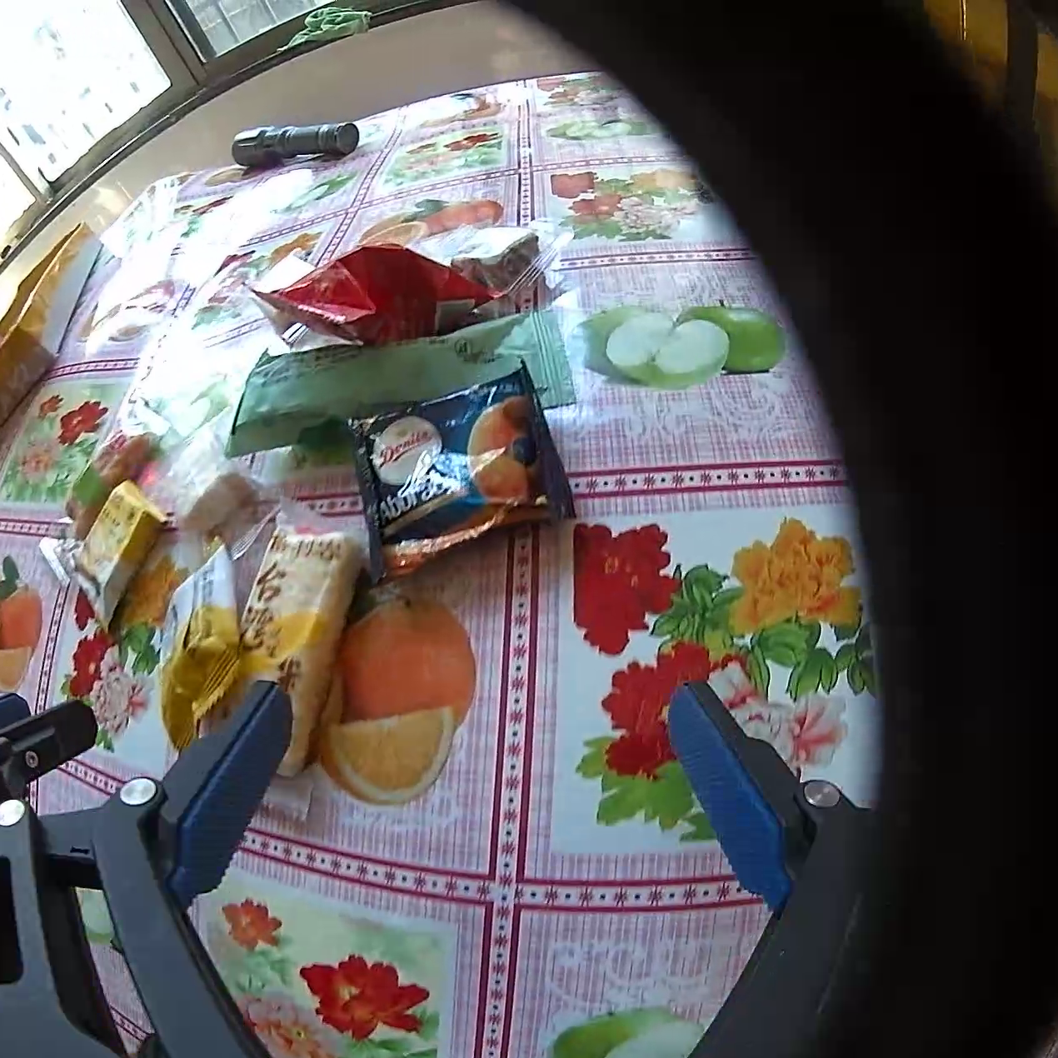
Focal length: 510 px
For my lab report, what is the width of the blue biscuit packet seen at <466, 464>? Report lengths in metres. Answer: approximately 0.061 m
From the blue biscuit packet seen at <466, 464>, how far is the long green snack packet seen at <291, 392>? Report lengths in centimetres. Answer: approximately 7.6 cm
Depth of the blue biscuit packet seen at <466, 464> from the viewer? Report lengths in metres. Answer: approximately 0.151 m
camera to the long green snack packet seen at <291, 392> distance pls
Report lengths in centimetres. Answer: approximately 17.4 cm
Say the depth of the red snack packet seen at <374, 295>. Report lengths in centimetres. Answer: approximately 16.5 cm
